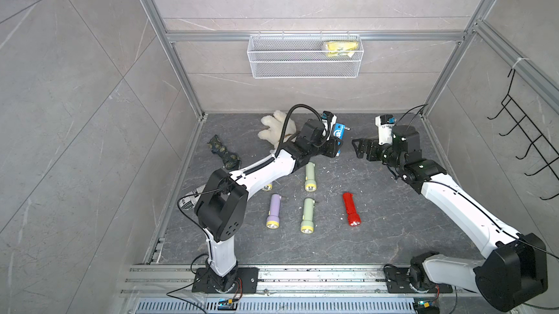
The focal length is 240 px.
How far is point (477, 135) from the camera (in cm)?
92.7
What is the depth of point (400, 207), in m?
0.91
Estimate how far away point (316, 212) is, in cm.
89.8
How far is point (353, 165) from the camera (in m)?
1.03
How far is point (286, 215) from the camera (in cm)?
89.2
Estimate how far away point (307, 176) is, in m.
0.96
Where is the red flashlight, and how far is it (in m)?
(354, 217), 0.850 m
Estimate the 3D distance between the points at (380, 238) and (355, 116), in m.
0.60
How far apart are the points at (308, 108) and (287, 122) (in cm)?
10.4
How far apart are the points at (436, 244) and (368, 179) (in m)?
0.32
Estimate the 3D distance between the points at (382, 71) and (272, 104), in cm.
56.4
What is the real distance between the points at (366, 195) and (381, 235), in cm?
15.4
